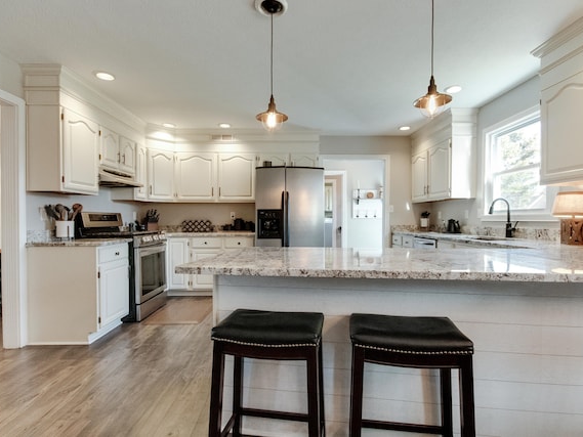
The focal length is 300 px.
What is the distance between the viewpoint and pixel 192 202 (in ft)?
14.8

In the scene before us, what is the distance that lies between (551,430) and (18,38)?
3934 millimetres

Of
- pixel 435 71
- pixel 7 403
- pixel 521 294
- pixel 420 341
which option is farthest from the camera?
pixel 435 71

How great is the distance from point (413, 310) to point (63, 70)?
3.28 meters

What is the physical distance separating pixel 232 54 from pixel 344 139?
8.85 ft

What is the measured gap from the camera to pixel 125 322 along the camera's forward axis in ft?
10.5

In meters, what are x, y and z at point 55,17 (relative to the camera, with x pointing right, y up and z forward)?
(-1.51, 1.29, 1.94)

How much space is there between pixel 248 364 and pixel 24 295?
92.3 inches

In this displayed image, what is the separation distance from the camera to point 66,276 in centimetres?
263

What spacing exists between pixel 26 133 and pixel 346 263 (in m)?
2.97

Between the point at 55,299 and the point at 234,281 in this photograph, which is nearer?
the point at 234,281

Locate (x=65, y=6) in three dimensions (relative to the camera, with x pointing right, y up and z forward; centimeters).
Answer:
(-137, 129, 184)

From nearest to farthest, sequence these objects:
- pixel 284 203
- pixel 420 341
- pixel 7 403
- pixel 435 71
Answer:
pixel 420 341 → pixel 7 403 → pixel 435 71 → pixel 284 203

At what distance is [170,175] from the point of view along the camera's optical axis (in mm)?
4412

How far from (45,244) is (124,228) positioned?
150 centimetres

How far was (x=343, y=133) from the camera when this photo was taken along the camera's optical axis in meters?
4.58

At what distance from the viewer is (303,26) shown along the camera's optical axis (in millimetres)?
1998

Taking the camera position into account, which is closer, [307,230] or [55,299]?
[55,299]

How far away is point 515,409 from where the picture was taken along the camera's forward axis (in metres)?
1.32

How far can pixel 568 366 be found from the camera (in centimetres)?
129

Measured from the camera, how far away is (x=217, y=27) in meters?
2.02

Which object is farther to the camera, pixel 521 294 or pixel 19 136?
pixel 19 136

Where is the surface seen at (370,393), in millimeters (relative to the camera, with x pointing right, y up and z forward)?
(373, -824, 1400)
